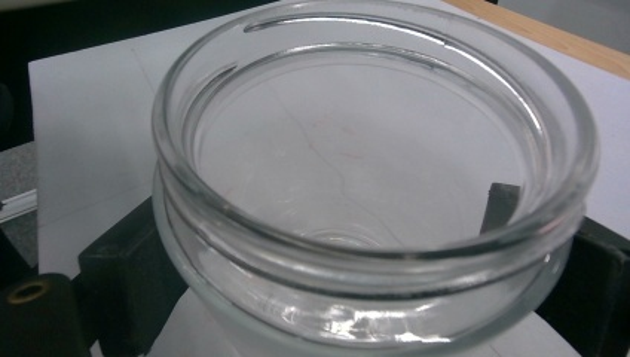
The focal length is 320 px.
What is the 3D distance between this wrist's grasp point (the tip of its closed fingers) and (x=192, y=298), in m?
0.124

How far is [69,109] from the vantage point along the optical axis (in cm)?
30.6

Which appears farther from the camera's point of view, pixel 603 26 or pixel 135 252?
pixel 603 26

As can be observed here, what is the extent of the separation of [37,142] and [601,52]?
58.3 cm

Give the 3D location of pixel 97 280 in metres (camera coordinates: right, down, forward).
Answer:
(-0.041, 0.019, 0.061)

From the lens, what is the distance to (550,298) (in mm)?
75

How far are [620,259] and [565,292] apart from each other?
0.047 ft

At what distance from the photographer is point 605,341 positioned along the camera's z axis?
0.214 ft

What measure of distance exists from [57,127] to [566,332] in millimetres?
371

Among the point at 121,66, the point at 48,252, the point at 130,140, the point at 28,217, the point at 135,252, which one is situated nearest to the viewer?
the point at 135,252

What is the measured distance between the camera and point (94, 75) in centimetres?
34.3

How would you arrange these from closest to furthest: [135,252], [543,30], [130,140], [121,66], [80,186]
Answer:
1. [135,252]
2. [80,186]
3. [130,140]
4. [121,66]
5. [543,30]

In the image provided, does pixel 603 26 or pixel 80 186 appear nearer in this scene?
pixel 80 186

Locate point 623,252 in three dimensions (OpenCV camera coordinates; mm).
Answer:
(60, 14, 63)

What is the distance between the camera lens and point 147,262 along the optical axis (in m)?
0.066

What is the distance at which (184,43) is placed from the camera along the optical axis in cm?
38.5

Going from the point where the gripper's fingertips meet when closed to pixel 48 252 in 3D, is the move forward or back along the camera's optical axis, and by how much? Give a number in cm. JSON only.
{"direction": "forward", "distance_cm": 9.6}

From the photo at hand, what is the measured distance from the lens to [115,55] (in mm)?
370

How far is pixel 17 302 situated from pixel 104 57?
399mm

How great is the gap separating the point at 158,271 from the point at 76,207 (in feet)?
0.693

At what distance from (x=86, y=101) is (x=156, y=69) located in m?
0.076

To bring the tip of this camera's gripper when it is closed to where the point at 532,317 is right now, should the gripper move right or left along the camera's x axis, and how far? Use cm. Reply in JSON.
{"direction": "right", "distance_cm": 10.9}

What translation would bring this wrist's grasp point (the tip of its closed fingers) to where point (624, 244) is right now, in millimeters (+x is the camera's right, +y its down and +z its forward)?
(53, 7, -48)

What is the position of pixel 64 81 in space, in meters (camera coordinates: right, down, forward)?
(-0.263, -0.102, 0.337)

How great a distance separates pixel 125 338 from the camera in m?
0.064

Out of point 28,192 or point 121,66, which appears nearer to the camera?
point 121,66

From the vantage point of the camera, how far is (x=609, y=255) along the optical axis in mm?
63
